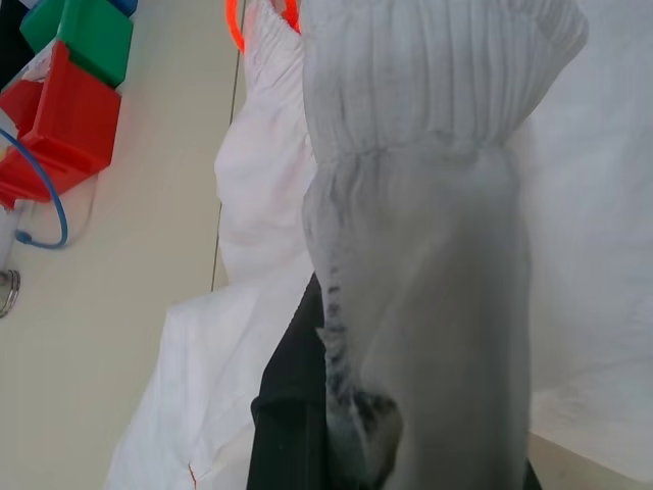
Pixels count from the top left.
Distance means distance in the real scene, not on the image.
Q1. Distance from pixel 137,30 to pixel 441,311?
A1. 58.0cm

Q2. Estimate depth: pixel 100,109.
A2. 43.9cm

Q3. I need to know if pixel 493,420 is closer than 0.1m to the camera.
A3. Yes

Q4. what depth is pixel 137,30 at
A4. 50.5cm

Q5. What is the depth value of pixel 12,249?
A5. 51.3cm

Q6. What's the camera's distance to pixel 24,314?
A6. 44.5cm

